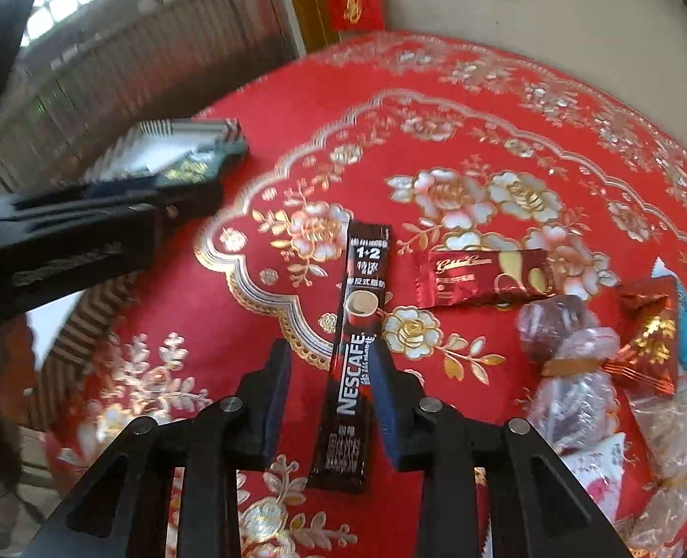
In terms of distance from the camera, by what margin does the red tablecloth located at (429, 130) exceed the dark Nescafe coffee stick located at (356, 344)? No need to be exact. Answer in a sentence. The red tablecloth located at (429, 130) is more remote from the camera than the dark Nescafe coffee stick located at (356, 344) by 10 cm.
does the red chocolate packet located at (483, 279) sit closer to the lens than point (120, 259) does No
How far into the scene is point (405, 99), counting from the camera? No need to be exact. Answer in a sentence. The scene depth at point (405, 99) is 27 cm.
what depth is point (270, 266) at
No need to be exact. Answer in a sentence. Point (270, 266) appears at a camera distance of 18 cm.
Based on this photo, what's the distance between the red chocolate packet located at (483, 279) and point (313, 497)? No need to be exact. Answer in a sentence. The vector from the red chocolate packet located at (483, 279) to point (313, 497) has a length of 14 cm.
Is point (177, 339) less than 37 cm away from where the picture was taken? Yes
In this picture, how far from the camera is point (558, 315)? No need to be exact. Answer in a sentence. Relative to the camera, point (558, 315) sits at a depth of 11 cm.
i need the depth for point (338, 116)
No need to be exact. Answer in a sentence. From the lens, point (338, 116) is about 27 cm away.
